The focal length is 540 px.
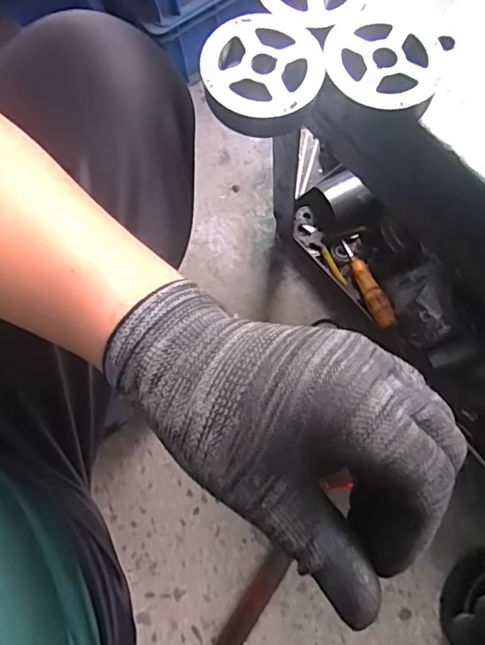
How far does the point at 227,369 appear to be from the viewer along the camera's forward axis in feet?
0.72

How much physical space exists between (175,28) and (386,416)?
73.5 centimetres

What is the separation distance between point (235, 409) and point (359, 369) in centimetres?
4.9

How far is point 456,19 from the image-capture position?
36.6cm

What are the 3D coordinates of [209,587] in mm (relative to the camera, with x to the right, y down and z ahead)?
(-37, 322, 716)

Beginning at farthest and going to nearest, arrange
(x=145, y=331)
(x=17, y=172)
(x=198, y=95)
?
1. (x=198, y=95)
2. (x=17, y=172)
3. (x=145, y=331)

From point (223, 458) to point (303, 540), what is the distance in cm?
4.2

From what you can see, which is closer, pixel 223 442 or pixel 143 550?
pixel 223 442

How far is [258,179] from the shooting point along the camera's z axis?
832 mm

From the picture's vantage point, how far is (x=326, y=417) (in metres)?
0.19

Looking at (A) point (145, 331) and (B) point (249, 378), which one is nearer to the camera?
(B) point (249, 378)

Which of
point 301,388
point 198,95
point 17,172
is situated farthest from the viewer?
point 198,95

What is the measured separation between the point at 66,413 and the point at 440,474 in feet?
0.98

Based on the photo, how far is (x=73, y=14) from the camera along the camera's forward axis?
0.34 m

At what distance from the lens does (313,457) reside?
0.20 metres

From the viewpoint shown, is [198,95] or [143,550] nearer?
[143,550]

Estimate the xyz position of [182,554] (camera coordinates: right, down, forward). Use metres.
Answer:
(-0.071, 0.285, 0.725)

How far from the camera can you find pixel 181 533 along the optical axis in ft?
2.40

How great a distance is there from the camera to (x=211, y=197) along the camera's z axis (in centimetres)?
83.3

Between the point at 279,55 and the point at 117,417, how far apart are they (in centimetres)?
49.3

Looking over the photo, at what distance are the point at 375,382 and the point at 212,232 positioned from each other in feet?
2.14

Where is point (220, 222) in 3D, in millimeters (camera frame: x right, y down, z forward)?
(-32, -154, 825)

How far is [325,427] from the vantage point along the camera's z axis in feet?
0.64
